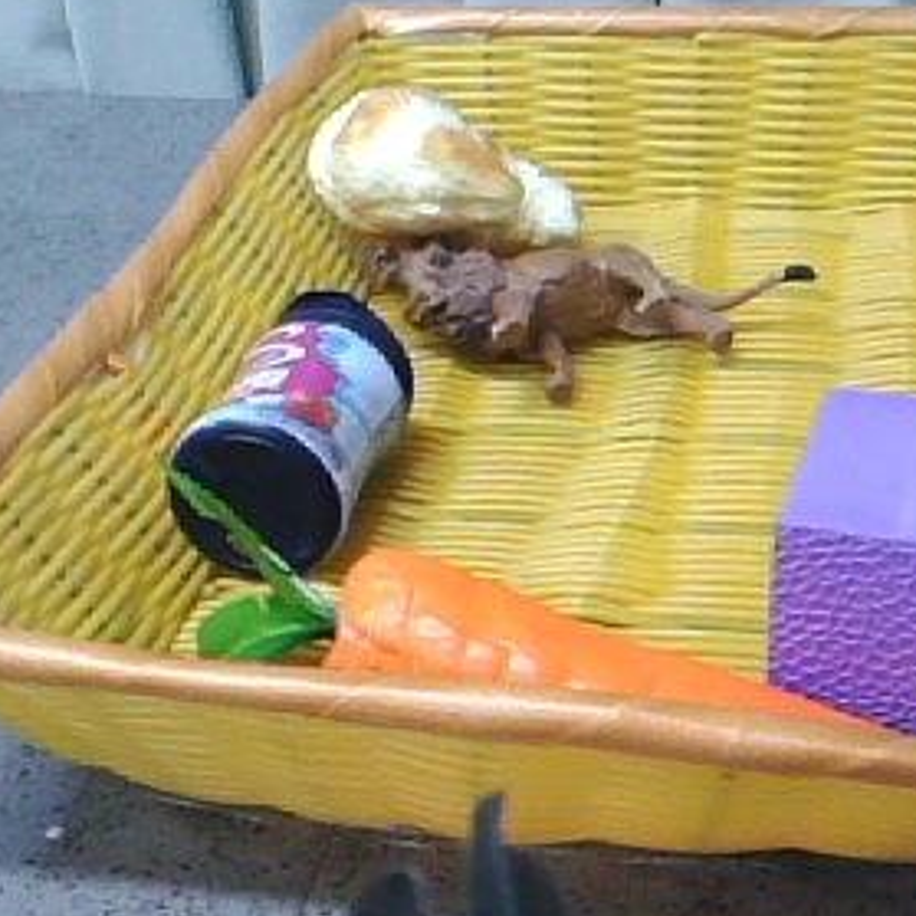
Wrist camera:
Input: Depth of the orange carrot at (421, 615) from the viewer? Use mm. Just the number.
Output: 343
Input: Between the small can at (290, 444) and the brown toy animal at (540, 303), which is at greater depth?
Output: brown toy animal
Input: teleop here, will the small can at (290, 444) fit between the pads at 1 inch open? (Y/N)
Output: N.
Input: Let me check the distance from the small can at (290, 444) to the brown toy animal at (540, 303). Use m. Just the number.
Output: 0.13
